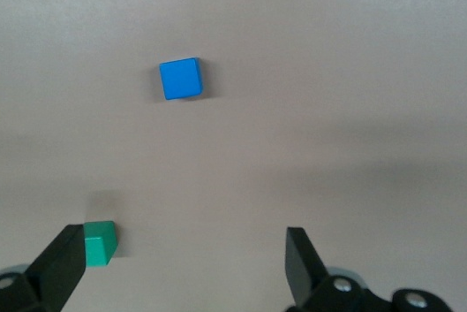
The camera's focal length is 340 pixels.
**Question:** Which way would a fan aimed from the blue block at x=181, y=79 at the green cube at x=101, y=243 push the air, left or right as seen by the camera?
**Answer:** left

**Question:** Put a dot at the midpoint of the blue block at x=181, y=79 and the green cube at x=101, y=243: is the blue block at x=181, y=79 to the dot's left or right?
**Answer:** right

